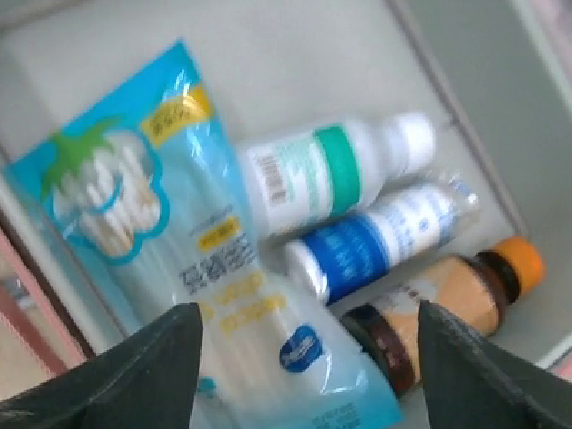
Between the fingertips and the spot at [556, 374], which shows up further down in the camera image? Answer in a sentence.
The spot at [556, 374] is further down in the camera image.
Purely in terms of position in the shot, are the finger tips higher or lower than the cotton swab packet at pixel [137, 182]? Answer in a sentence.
The finger tips are lower in the shot.
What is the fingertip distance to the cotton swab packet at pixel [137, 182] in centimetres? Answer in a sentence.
It measures 11.5 cm.
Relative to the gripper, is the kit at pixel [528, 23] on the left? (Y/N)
N
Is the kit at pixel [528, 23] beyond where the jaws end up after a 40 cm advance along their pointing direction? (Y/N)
N
